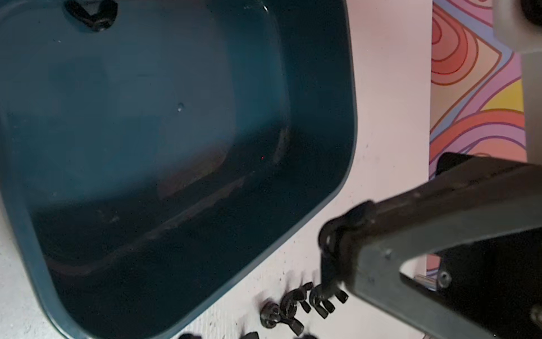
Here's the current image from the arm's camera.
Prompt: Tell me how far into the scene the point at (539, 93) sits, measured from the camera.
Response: The camera is 15.2 cm from the point at (539, 93).

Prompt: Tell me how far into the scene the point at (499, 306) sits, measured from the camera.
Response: The camera is 14.1 cm from the point at (499, 306).

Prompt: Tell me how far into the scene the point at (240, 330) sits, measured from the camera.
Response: The camera is 31.0 cm from the point at (240, 330).

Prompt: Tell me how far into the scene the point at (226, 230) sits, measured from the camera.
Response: The camera is 24.2 cm from the point at (226, 230).

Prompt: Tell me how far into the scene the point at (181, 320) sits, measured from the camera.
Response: The camera is 17.5 cm from the point at (181, 320).

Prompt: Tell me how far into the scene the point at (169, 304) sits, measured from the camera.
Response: The camera is 18.6 cm from the point at (169, 304).

